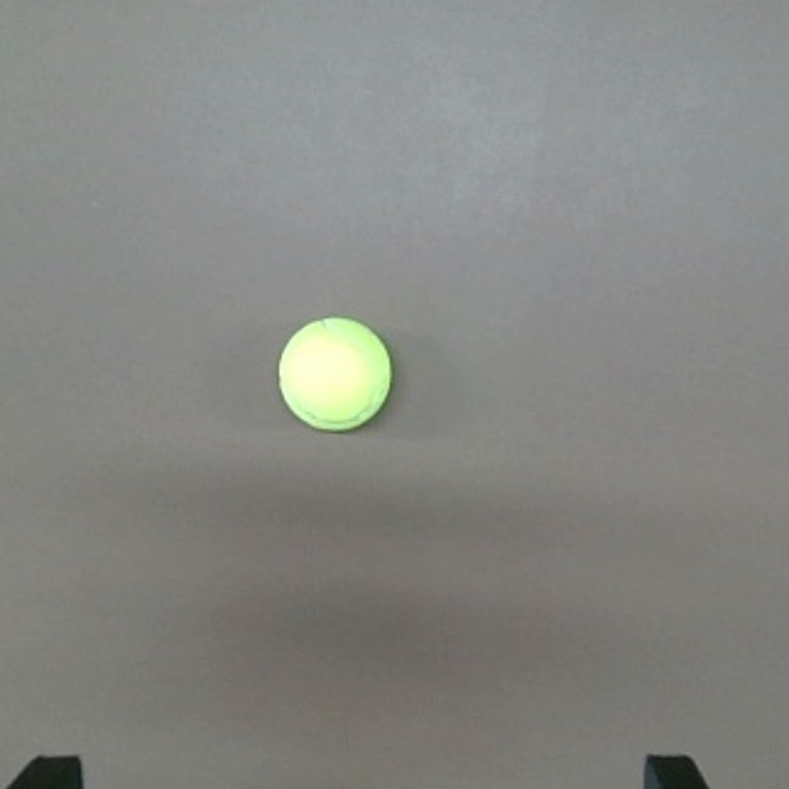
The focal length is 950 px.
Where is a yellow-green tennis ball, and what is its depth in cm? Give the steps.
Pixel: (334, 371)
Edge pixels: (335, 319), (335, 430)
Span in the image = 430 - 319 = 111 px
True span ≈ 6.6 cm
Distance from the camera = focal length * true span / span in the image = 950 * 6.6 / 111 = 56.5 cm
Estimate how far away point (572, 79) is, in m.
0.565
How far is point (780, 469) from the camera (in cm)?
59.7
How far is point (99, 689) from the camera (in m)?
0.629
